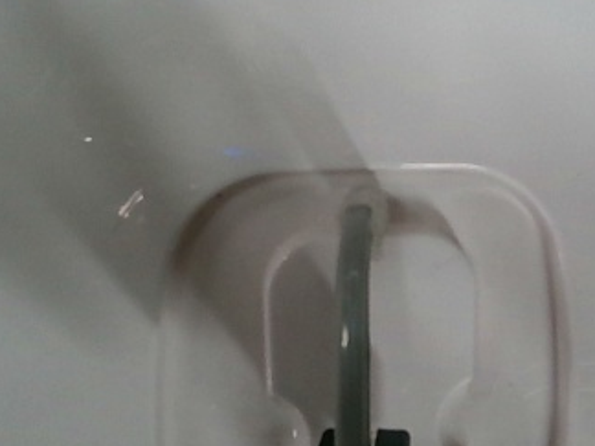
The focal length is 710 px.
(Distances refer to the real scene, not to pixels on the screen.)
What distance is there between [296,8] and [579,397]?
115 millimetres

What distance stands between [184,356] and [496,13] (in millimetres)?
104

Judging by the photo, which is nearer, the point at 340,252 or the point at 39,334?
the point at 340,252

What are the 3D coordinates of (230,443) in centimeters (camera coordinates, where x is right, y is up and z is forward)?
(-1.5, -5.0, 16.5)

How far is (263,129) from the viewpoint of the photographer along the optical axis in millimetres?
165

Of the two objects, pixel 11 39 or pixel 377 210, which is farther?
pixel 11 39

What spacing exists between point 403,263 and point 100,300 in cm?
6.8

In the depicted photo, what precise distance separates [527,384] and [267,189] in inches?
3.09

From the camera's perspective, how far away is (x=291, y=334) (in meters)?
0.160

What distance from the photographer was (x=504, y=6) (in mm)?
153

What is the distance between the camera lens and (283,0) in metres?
0.160

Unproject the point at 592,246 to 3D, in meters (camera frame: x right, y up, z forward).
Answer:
(0.071, -0.006, 0.164)

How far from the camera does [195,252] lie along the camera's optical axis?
165 mm

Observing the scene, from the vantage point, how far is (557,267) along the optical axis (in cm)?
16.5

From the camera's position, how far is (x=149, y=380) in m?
0.167

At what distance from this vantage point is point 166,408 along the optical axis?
0.547 feet

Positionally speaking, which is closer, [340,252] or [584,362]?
[340,252]

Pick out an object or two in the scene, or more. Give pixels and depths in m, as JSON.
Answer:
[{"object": "lid", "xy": [548, 54], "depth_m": 0.154}]
